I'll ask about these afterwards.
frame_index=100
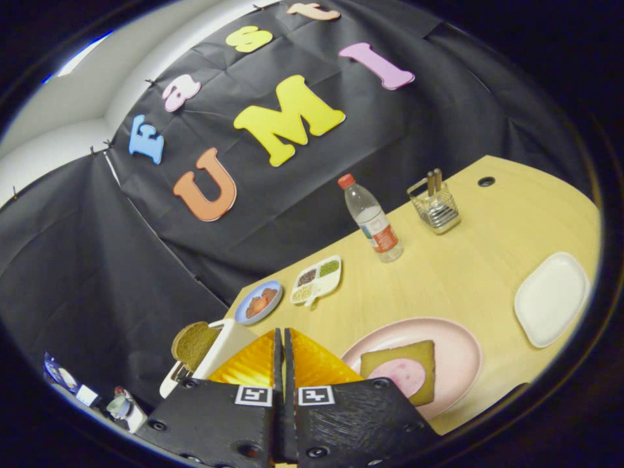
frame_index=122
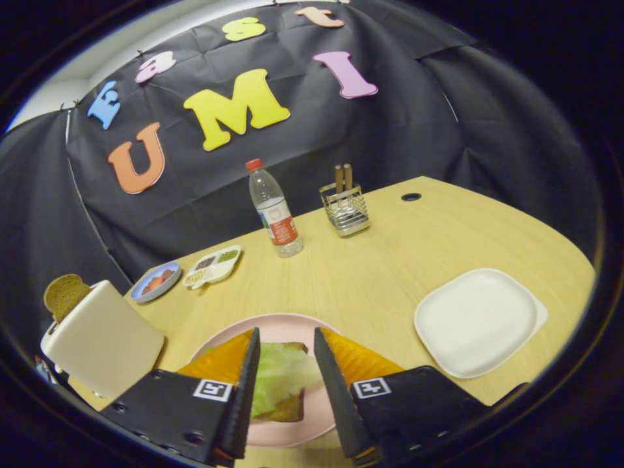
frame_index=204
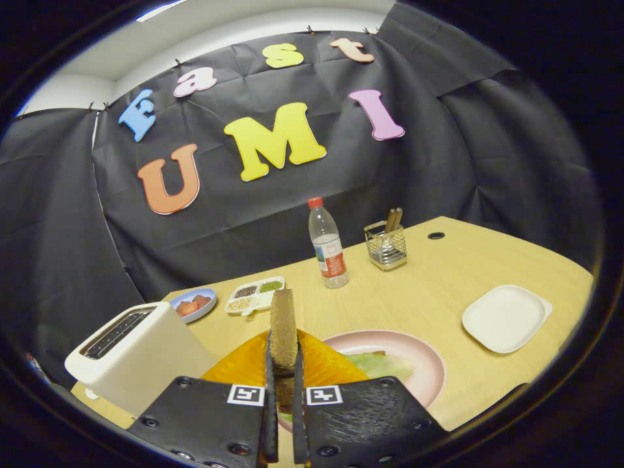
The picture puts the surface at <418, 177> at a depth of 82.8 cm.
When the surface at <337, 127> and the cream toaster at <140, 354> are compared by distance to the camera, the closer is the cream toaster at <140, 354>.
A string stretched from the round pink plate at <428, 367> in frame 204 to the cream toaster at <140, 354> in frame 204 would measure 32.6 cm.
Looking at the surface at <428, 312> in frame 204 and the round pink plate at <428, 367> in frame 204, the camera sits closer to the round pink plate at <428, 367> in frame 204.
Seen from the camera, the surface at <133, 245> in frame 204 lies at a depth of 71.4 cm.
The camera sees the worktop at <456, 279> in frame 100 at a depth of 29.5 cm.
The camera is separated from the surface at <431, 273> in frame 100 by 35.1 cm.
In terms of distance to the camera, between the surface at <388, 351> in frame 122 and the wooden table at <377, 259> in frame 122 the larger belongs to the wooden table at <377, 259> in frame 122.
